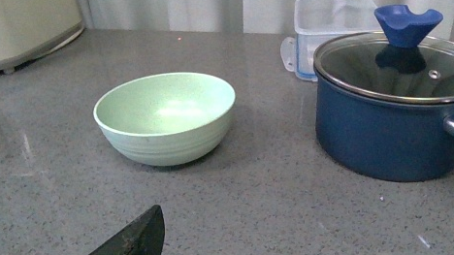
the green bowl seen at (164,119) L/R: left
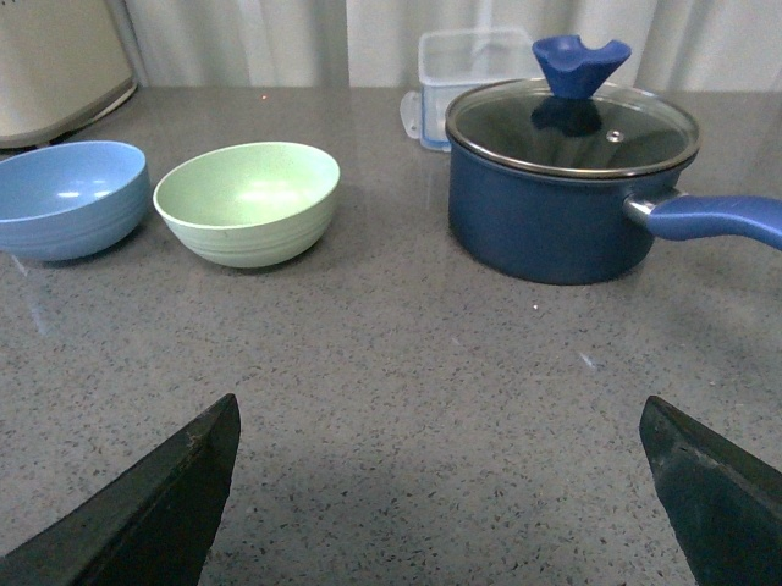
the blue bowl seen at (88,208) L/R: left
